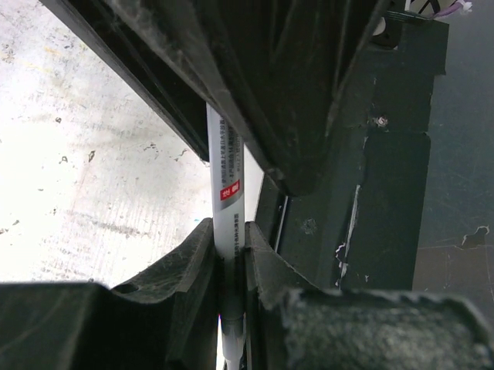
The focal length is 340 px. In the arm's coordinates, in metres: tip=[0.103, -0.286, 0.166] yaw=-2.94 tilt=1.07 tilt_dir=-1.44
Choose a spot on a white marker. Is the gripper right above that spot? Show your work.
White marker: pixel (225, 142)
Where the gripper would land: (231, 227)
Offset right in the picture ≈ -0.007 m
Offset up in the picture ≈ 0.019 m
Picture right, in the arm's axes = (cos(yaw), sin(yaw)) = (cos(-2.94), sin(-2.94)) = (-0.980, -0.200)
Picture up, in the arm's axes = (-sin(yaw), cos(yaw)) = (0.200, -0.980)
Move = offset right · picture right + offset up · picture up = -0.007 · (-0.980, -0.200) + 0.019 · (0.200, -0.980) = (0.011, -0.017) m
Goal = tip + move = (0.103, -0.286) + (0.011, -0.017) = (0.114, -0.303) m
Distance to move = √(0.011² + (-0.017)²) = 0.02025 m
Lined up (within 0.02 m)? 0.02025 ≥ 0.02, so no
